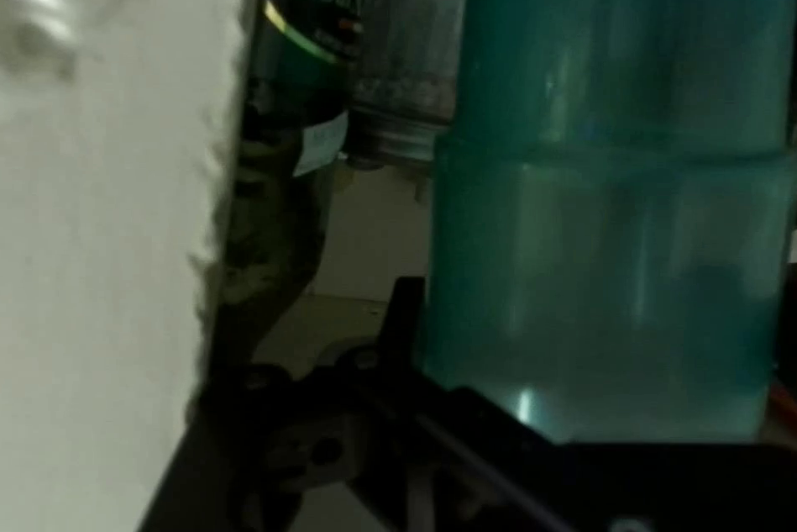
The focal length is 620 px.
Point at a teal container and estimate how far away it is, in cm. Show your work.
Location: (616, 184)
Opposite edges: (436, 161), (794, 195)
Apparent span = sqrt((794 - 436)^2 + (195 - 161)^2) = 360 px
Actual span ≈ 7.8 cm
Depth = focal length * actual span / apparent span = 620 * 7.8 / 360 = 13.4 cm
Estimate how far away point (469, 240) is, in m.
0.133
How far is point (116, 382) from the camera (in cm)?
9.5
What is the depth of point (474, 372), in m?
0.133
